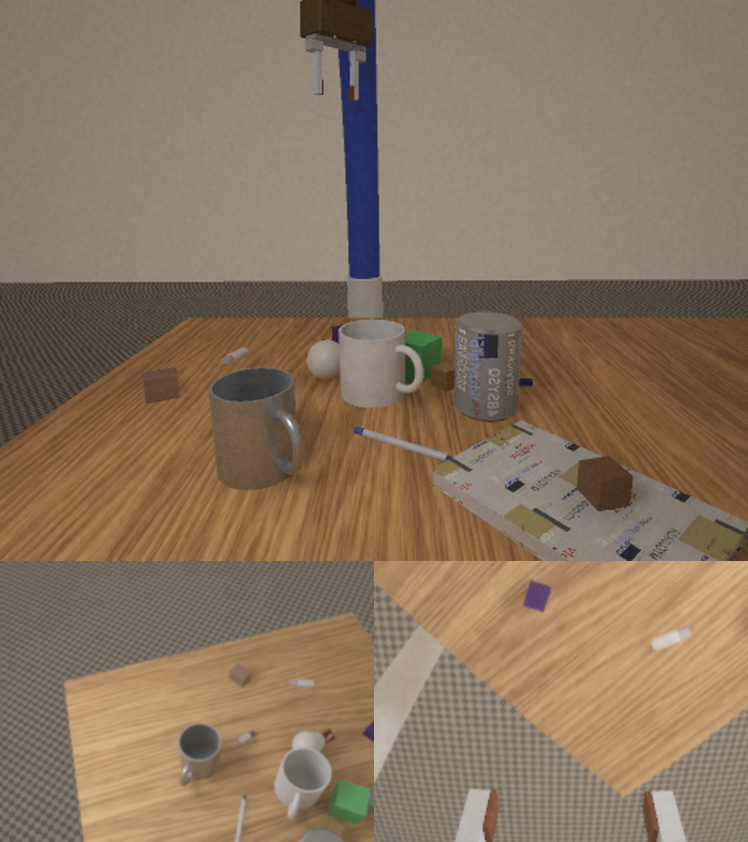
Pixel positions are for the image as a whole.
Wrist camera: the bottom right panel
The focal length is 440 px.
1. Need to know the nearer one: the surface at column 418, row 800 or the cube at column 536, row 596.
cube at column 536, row 596
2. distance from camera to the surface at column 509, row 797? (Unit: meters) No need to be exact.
1.86
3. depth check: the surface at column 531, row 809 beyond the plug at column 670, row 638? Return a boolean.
True
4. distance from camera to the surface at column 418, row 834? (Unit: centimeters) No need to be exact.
200
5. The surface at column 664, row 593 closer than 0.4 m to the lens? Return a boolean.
False
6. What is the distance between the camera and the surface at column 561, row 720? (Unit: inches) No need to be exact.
24
